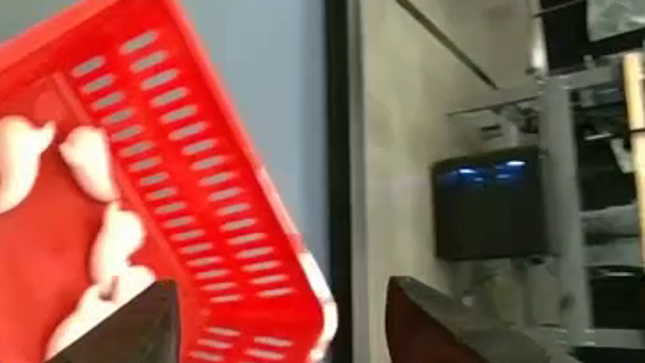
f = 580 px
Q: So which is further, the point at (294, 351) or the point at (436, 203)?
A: the point at (436, 203)
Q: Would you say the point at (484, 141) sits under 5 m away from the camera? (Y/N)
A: Y
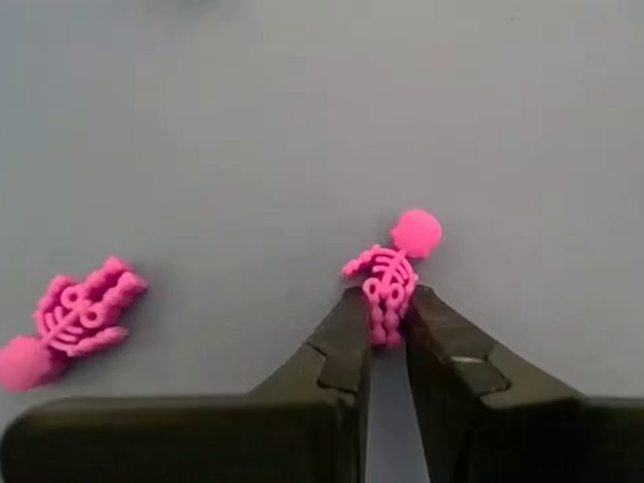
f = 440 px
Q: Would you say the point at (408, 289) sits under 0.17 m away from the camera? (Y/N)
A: Y
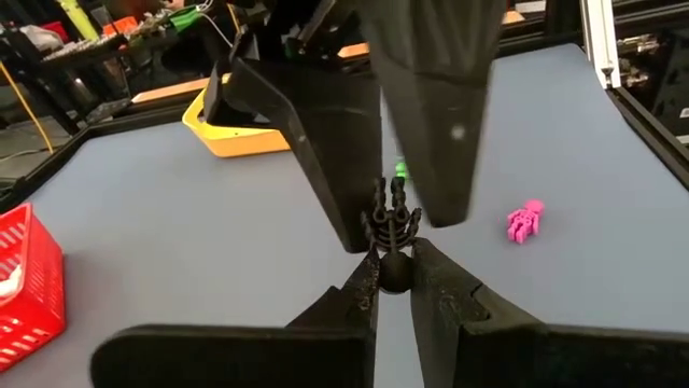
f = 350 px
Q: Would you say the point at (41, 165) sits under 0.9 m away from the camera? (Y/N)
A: Y
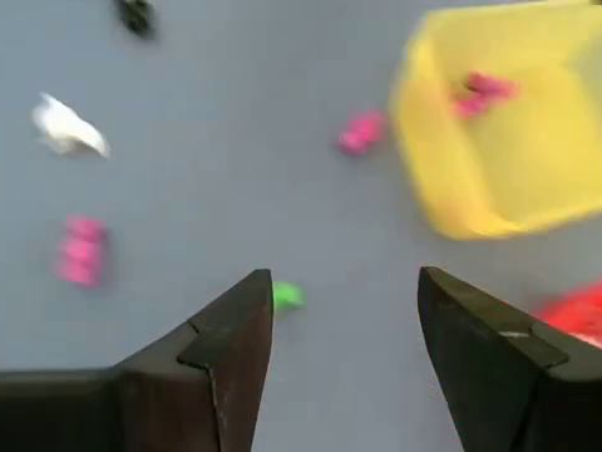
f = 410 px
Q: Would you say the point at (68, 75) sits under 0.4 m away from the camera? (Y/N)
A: Y
